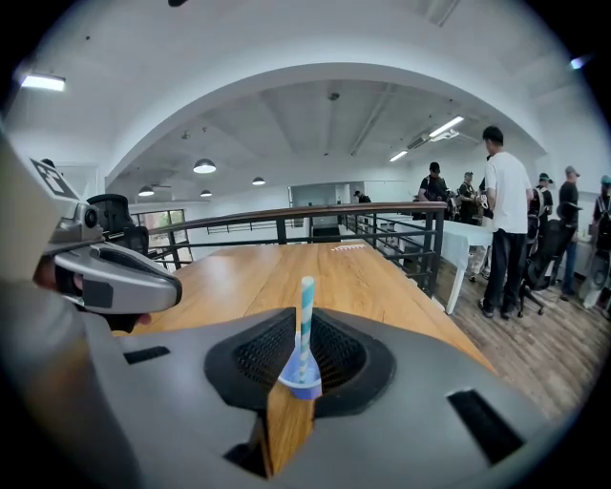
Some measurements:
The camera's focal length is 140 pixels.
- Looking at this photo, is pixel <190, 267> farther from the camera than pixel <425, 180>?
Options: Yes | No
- No
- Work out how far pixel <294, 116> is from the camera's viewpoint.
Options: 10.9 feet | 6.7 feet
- 10.9 feet
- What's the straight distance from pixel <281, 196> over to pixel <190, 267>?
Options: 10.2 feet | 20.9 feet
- 20.9 feet
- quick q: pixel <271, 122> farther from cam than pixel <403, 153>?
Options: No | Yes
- No
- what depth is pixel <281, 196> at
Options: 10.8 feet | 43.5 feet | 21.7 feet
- 21.7 feet
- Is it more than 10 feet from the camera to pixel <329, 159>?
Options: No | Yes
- Yes
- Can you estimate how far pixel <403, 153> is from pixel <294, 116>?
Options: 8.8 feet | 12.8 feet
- 12.8 feet
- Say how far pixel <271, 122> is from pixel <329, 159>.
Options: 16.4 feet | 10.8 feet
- 10.8 feet
